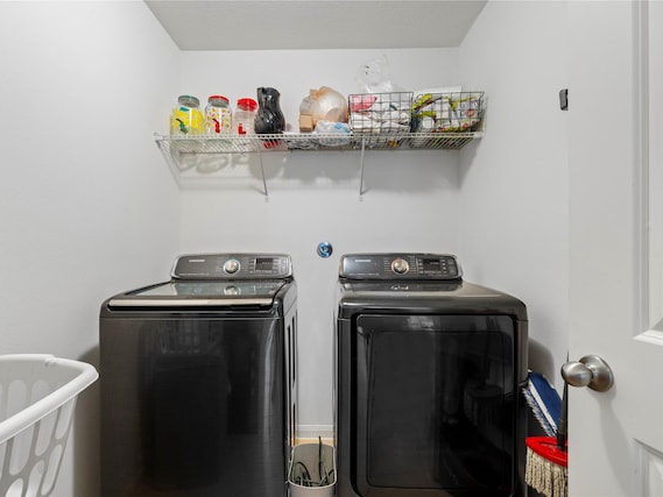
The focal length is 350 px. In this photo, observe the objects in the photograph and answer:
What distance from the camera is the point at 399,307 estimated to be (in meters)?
1.27

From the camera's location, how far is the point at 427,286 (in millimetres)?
1623

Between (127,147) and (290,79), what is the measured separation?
41.8 inches

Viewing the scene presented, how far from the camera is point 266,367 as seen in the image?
4.10ft

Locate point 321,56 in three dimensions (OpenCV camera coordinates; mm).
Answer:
(-66, -1171, 2153)

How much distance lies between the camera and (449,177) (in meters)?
2.18

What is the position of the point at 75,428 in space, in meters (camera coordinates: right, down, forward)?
(-0.96, 0.68, 1.29)

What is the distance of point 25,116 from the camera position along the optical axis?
1028 millimetres

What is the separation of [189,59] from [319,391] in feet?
7.16

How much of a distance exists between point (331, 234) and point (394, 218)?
40 centimetres

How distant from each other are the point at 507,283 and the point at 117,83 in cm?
192

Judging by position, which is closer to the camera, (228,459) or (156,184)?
(228,459)

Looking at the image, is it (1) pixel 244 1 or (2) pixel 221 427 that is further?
(1) pixel 244 1

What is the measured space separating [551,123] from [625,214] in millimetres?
802

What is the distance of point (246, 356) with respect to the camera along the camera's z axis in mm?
1245

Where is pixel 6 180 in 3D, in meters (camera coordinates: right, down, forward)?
(-0.92, -0.19, 0.97)

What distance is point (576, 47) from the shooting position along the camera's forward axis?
75 centimetres

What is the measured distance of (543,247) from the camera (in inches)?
53.0

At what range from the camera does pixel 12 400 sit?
913mm

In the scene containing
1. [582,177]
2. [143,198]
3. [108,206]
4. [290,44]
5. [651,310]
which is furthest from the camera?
[290,44]

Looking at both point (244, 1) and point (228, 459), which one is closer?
point (228, 459)

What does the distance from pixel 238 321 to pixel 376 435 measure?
643 millimetres

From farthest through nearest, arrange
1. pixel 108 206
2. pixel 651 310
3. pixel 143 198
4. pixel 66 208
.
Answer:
1. pixel 143 198
2. pixel 108 206
3. pixel 66 208
4. pixel 651 310
